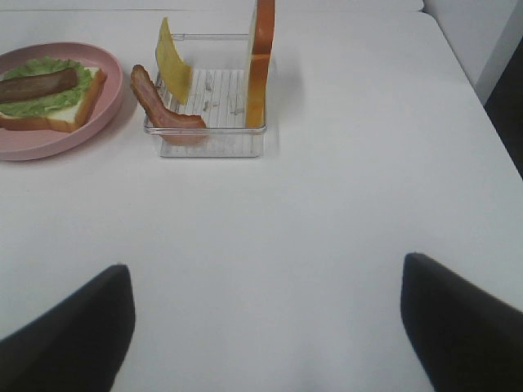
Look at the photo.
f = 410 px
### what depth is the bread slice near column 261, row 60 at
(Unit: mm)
426 mm

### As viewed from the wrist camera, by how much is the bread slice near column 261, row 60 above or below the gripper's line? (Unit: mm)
up 37 mm

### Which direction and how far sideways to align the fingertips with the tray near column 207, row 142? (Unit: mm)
left 54 mm

